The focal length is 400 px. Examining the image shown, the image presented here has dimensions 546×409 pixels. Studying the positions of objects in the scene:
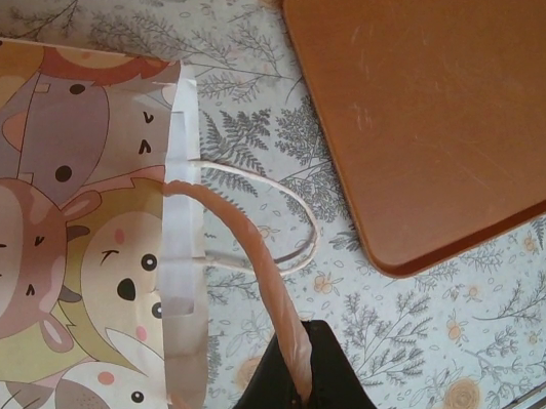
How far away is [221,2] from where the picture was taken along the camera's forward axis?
0.314m

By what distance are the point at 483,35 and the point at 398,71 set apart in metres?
0.097

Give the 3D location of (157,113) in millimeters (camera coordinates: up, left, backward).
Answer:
(35, 44, -155)

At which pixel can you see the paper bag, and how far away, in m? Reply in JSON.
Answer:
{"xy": [69, 263], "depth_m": 0.140}

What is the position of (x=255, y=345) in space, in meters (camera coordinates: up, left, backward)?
(-0.115, 0.014, -0.326)

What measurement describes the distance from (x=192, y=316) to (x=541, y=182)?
0.347m

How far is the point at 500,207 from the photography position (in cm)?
36.6

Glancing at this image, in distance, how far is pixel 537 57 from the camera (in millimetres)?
370

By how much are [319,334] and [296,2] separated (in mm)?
308

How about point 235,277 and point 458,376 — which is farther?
point 458,376

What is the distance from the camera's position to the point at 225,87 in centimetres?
31.6

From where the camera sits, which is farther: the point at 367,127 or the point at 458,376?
the point at 458,376

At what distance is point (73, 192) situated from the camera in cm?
14.6

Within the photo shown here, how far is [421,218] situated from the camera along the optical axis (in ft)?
1.146

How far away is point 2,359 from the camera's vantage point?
144mm

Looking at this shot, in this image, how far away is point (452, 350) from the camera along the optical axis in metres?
0.364

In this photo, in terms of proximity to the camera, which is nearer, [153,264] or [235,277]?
[153,264]

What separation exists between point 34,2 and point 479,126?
373mm
